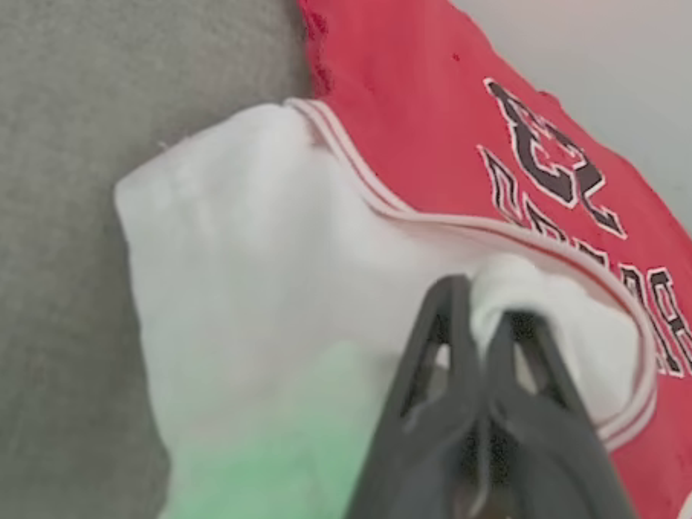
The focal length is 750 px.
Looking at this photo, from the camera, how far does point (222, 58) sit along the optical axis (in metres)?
0.243

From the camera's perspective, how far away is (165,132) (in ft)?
0.703

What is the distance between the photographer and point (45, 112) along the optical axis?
0.195 meters

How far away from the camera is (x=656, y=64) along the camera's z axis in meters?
0.590

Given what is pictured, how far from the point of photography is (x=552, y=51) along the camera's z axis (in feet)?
1.914

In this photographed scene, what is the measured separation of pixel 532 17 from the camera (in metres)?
0.554

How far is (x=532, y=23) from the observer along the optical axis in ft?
1.835

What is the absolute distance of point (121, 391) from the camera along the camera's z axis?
0.176 meters

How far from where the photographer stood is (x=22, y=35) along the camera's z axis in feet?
0.659
